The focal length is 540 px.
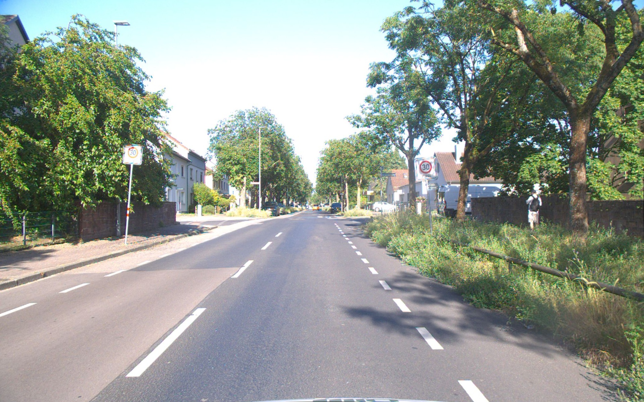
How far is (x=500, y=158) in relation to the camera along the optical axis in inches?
1031

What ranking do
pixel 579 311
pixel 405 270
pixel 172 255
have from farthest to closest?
1. pixel 172 255
2. pixel 405 270
3. pixel 579 311

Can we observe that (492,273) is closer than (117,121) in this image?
Yes

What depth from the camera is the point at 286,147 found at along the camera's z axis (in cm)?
6611

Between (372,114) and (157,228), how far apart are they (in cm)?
1310

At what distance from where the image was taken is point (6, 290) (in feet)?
33.4

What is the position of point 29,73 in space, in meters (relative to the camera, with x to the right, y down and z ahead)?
(-10.88, -4.35, 19.78)

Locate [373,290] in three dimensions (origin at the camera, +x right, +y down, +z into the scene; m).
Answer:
(0.82, 1.55, 9.53)

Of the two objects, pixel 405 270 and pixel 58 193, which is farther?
pixel 58 193

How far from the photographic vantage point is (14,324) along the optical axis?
7180mm

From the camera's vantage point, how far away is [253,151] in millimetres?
55598

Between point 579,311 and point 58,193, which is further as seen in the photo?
point 58,193

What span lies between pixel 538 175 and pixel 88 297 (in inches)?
919

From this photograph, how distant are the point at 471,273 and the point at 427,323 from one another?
2.82 metres

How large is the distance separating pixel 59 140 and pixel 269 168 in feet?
149

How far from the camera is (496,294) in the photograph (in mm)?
8037

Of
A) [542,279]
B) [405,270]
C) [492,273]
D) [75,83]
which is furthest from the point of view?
[75,83]

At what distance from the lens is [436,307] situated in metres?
7.95

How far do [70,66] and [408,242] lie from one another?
11879mm

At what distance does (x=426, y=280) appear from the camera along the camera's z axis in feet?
35.3

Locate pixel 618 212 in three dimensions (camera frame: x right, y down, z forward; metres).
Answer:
(9.45, 0.47, 17.61)

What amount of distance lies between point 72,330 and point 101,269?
7079mm

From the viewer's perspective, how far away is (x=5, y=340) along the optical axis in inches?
246
